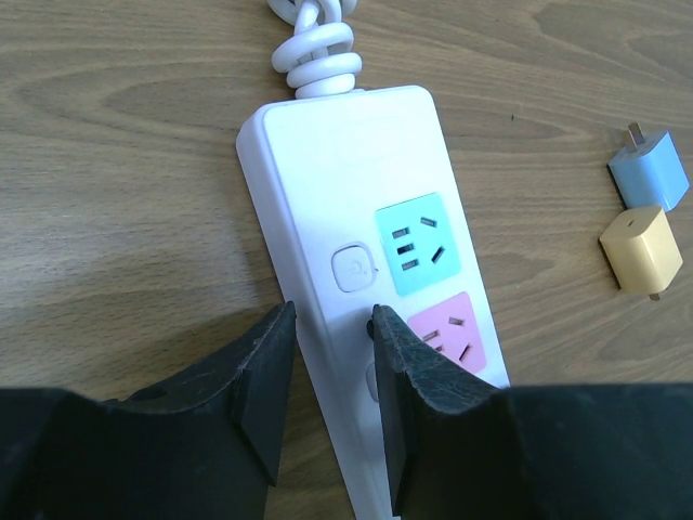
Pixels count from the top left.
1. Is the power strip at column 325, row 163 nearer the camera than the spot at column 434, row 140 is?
Yes
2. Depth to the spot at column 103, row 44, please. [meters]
0.141 meters
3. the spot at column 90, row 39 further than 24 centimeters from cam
No
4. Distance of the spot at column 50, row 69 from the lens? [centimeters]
13.3 centimeters
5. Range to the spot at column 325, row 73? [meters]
0.156 meters
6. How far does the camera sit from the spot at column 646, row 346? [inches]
11.7 inches
